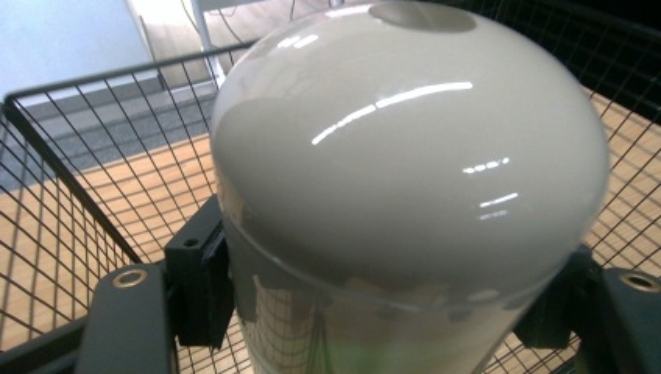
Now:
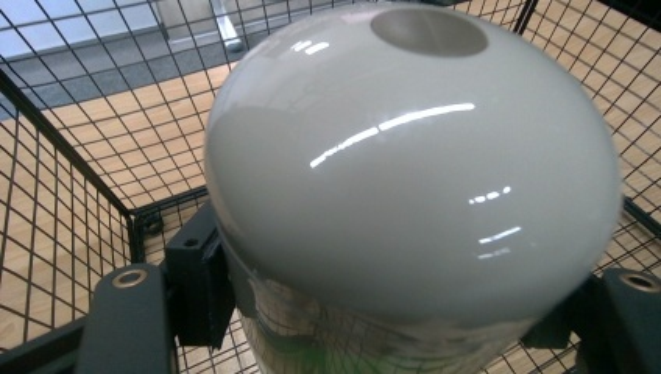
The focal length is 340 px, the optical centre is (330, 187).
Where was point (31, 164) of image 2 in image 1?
[56, 225]
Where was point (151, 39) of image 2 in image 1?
[149, 90]
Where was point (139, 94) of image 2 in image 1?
[150, 157]
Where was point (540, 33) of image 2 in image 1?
hidden
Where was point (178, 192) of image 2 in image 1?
hidden
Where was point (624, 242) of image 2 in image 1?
hidden
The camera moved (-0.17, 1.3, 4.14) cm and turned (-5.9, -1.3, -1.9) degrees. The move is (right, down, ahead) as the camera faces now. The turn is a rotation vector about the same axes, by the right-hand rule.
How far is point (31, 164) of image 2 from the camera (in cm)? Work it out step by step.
Match in image 1: (56, 225)
Lens distortion: small
Corrected for the turn = (56, 225) rotated by (5.9, 1.3, 1.9) degrees = (69, 181)
Shift in x = 69 - 31 = 38 px
Pixels from centre = 69 - 330 = -261 px
Depth = (focal length * move right - pixels from centre * move ahead) / shift = (340 * (-0.17) - (-261) * 4.14) / 38 = (-57.8 - (-1080.54)) / 38 = 1022.74 / 38 = 26.9 cm
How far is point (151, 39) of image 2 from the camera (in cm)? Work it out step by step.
Match in image 1: (149, 90)
Lens distortion: small
Corrected for the turn = (149, 90) rotated by (5.9, 1.3, 1.9) degrees = (156, 46)
Shift in y = 46 - 39 = 7 px, too small to triangulate
Estimated depth ~ 125.9 cm
